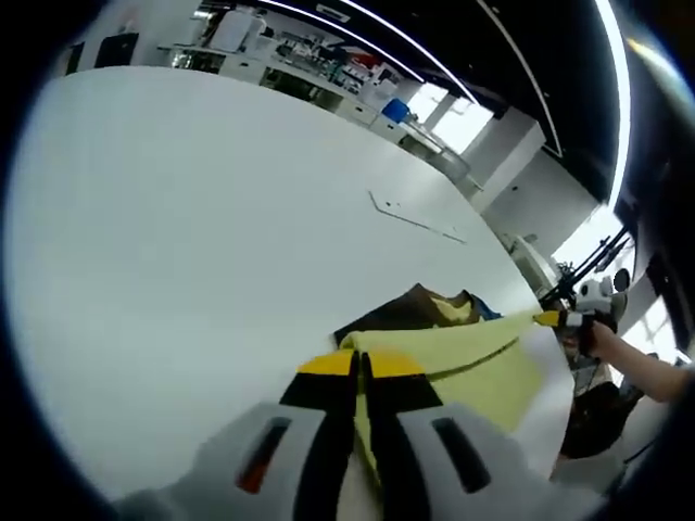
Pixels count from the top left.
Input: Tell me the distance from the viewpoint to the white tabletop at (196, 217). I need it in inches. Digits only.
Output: 6.4
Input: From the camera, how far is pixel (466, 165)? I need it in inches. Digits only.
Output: 94.6
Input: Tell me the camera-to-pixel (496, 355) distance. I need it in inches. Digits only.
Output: 9.7
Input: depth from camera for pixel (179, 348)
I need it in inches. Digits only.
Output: 3.8
